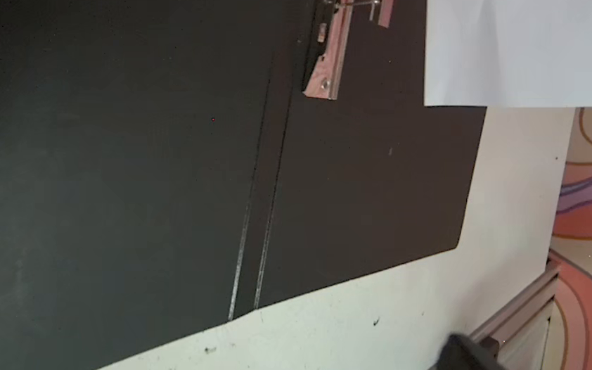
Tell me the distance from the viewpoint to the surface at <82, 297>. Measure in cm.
17.2 centimeters.
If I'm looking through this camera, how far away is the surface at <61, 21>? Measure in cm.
13.4 centimeters.
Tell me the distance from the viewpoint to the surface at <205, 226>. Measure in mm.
210 millimeters.
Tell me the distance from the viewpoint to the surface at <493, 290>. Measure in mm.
531 millimeters.
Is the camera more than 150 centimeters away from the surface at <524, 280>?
Nope.
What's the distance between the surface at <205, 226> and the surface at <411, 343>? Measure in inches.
10.0 inches.
